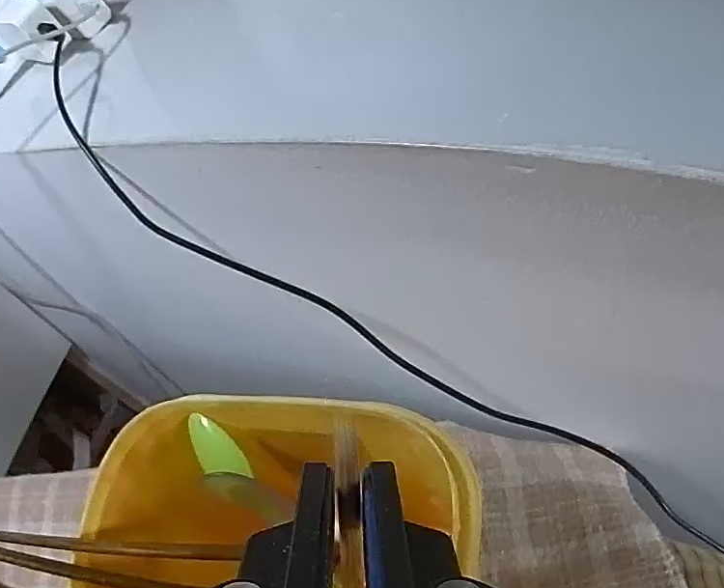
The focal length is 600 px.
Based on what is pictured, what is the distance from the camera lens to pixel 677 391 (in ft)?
0.773

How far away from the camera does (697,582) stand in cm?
24.2

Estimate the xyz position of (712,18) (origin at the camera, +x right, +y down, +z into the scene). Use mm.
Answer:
(137, -110, 186)

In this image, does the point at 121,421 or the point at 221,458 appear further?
the point at 121,421

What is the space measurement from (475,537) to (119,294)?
0.354 meters

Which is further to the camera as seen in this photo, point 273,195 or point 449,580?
point 273,195

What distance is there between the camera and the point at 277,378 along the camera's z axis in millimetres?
444

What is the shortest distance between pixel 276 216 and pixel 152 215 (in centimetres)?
8.2

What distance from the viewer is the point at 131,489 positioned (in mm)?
213

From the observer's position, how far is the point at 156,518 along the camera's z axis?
0.220m

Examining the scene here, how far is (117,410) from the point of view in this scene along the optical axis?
747 mm

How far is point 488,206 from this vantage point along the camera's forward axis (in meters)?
0.196

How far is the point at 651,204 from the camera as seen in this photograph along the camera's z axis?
164mm

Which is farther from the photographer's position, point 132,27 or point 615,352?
point 132,27

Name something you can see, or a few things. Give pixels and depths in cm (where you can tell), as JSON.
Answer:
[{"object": "black cable", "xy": [323, 303]}, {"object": "blurred chopstick", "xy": [345, 447]}, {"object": "checked cloth", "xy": [551, 487], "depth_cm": 29.8}, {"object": "yellow plastic container", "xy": [444, 458], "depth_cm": 17.4}, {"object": "green spoon", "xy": [219, 447], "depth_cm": 21.6}]

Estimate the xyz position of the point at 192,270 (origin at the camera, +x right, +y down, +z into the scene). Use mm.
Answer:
(-99, -14, 337)

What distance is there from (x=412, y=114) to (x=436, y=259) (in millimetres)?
61

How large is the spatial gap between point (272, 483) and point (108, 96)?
214 millimetres
